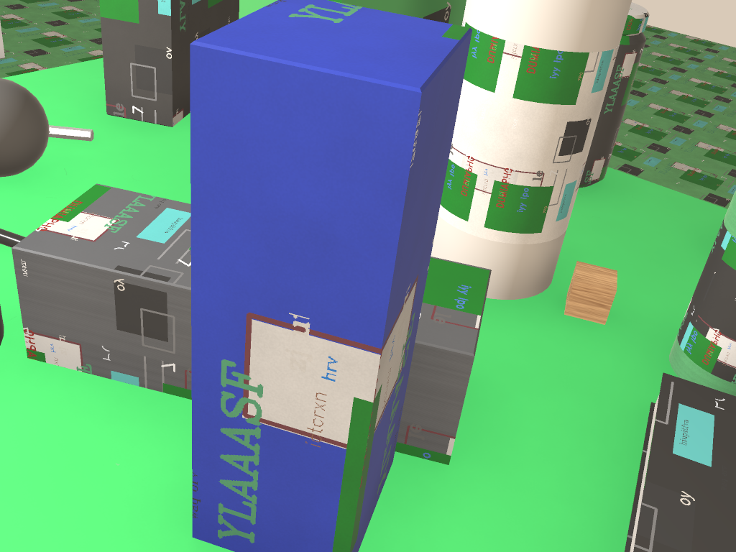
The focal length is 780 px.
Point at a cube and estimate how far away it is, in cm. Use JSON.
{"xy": [591, 292], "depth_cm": 46.5}
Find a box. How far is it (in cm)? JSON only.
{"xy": [310, 261], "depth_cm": 22.8}
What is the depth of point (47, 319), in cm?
37.0
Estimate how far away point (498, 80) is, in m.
0.418
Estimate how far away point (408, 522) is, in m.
0.328
